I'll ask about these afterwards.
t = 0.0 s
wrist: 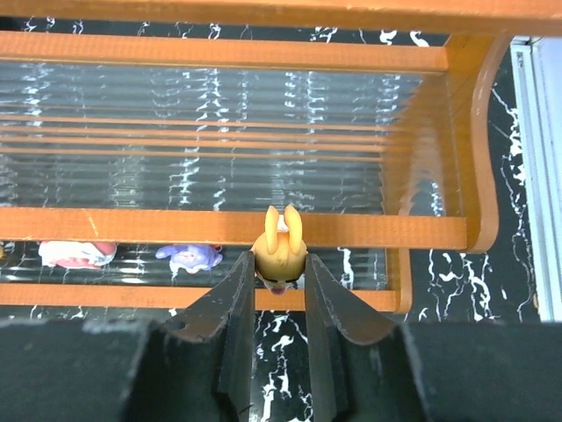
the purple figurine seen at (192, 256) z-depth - 28.3 cm.
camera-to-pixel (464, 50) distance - 21.8 cm.
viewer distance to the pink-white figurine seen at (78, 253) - 28.2 cm.
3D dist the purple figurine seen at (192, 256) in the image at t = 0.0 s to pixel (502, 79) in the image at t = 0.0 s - 42.8 cm.
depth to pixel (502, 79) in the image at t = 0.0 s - 42.6 cm.
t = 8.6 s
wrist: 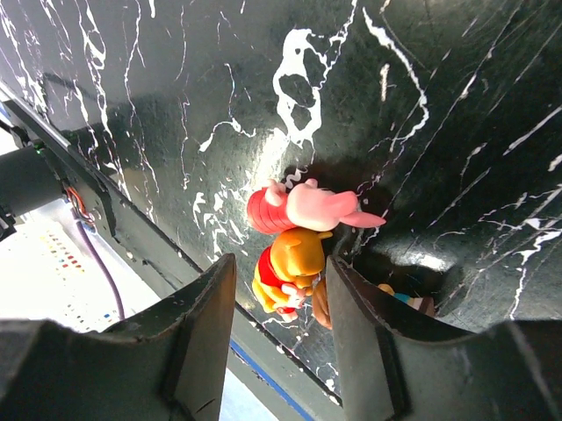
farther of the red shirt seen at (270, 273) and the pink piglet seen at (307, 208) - The red shirt.
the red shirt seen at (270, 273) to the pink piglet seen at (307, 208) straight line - 4.4 cm.
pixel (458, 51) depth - 9.0 cm.
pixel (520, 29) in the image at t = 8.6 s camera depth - 8.0 cm.
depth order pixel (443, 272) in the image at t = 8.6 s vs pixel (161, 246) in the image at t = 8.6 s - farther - Pixel (161, 246) in the image at t = 8.6 s.
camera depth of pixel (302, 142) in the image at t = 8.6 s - 14.2 cm.
